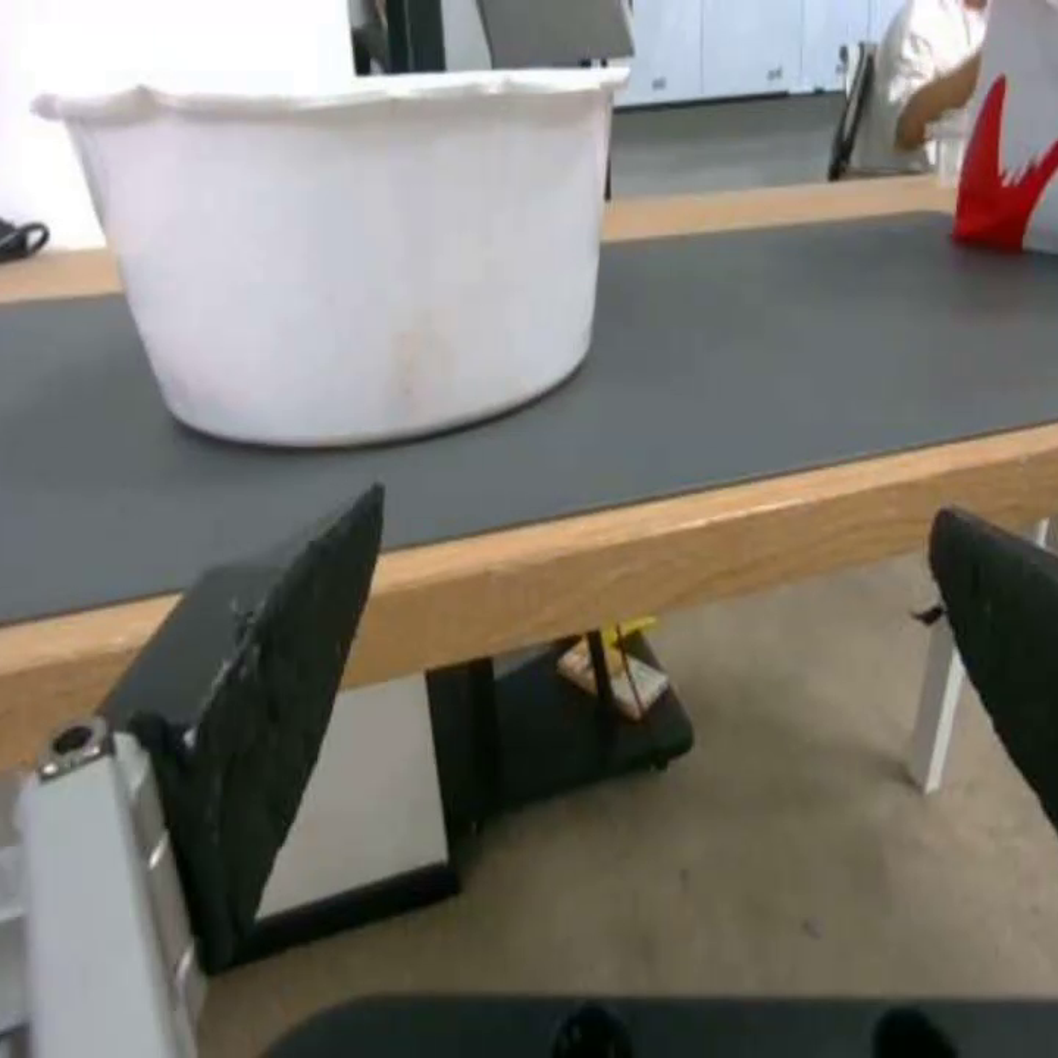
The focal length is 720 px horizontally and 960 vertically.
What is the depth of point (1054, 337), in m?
0.350
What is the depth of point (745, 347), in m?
0.360
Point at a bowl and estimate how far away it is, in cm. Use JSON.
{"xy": [350, 249], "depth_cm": 23.7}
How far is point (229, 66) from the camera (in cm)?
71.7
